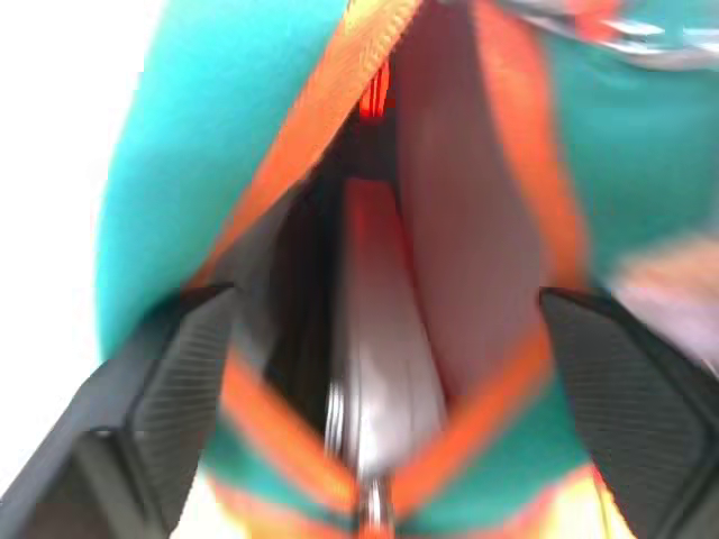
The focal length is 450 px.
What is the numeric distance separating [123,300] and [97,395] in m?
0.024

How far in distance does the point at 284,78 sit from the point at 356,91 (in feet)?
0.057

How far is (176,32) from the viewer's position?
72 millimetres

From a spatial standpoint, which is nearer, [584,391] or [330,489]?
[584,391]

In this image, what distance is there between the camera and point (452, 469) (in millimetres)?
106

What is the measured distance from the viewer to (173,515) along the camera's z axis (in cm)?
7.2

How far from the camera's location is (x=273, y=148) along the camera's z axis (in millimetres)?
81

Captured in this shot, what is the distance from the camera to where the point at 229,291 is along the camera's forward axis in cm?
9.1

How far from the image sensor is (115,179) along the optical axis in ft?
0.246

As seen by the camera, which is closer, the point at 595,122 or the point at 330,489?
the point at 595,122

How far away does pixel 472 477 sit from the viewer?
0.344 ft

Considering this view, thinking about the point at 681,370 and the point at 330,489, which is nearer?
the point at 681,370

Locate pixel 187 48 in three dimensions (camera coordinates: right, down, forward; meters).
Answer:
(-0.028, -0.037, 0.072)

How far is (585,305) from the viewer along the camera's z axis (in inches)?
3.20

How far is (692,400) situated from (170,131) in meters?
0.091

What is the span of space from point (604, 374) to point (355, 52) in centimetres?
7.2

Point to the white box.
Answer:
[378, 371]

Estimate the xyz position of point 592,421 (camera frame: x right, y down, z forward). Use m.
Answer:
(0.043, 0.028, 0.081)
